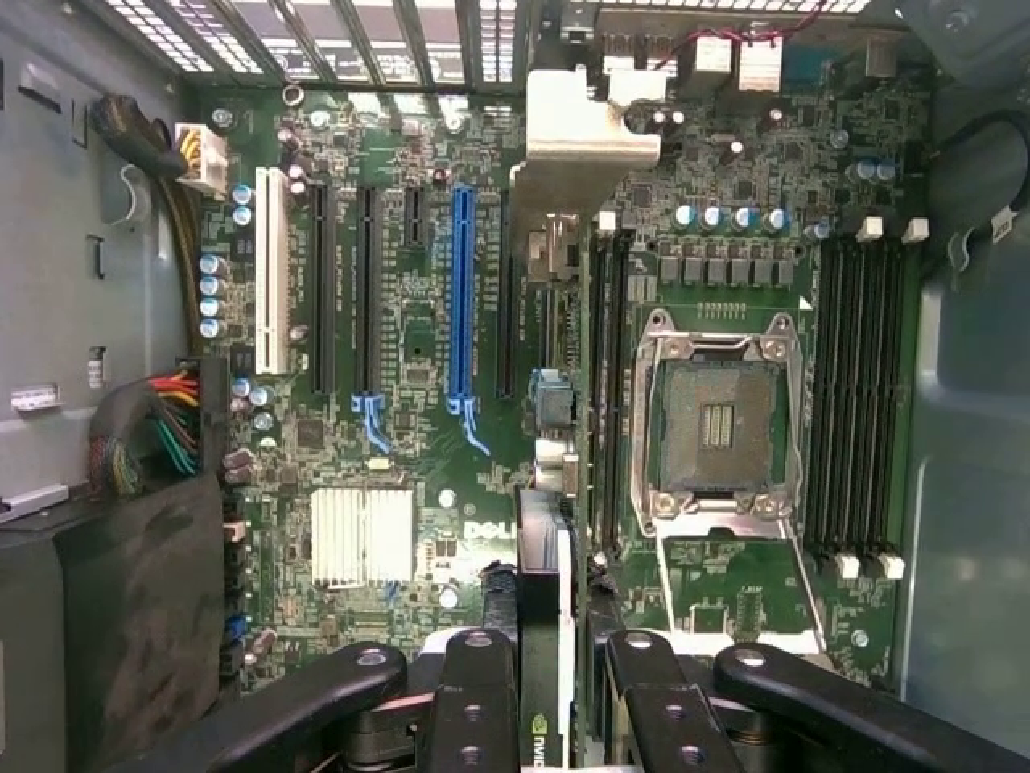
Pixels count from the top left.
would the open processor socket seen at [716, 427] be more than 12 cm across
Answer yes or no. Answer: No.
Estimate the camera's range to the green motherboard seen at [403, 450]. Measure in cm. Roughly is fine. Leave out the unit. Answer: 28
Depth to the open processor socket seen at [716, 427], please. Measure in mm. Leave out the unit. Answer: 285
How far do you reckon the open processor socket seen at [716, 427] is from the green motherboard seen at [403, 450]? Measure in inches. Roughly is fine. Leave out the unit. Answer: 6
